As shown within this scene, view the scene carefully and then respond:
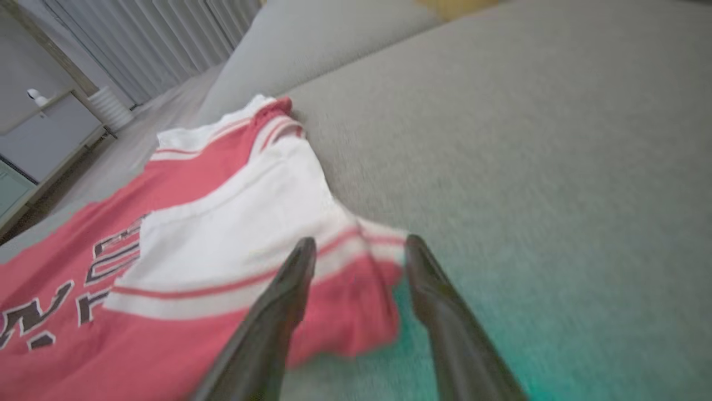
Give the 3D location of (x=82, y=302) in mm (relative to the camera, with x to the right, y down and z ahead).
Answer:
(-181, 52, 173)

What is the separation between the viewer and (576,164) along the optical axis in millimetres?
126

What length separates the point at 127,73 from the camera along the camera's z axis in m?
3.08

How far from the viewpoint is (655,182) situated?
0.357 ft

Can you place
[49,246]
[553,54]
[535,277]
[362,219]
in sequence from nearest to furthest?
[535,277], [362,219], [553,54], [49,246]

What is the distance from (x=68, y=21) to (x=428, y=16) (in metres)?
4.20

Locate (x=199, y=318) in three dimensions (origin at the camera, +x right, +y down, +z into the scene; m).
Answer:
(-0.076, 0.046, 0.132)

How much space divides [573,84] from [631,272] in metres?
0.12

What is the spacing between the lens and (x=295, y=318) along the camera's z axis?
8.4 cm

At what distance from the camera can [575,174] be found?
124 mm

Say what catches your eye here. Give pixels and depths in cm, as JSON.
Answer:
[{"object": "folded white sleeve", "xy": [238, 223], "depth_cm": 16.3}]

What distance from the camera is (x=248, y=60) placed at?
639 mm

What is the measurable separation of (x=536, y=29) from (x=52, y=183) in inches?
125.74

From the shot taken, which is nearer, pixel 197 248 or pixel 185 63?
pixel 197 248

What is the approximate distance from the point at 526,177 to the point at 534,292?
0.06m

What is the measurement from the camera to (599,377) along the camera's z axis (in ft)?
0.26

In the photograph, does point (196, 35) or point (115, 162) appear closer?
point (115, 162)

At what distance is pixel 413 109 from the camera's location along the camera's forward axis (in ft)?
0.65
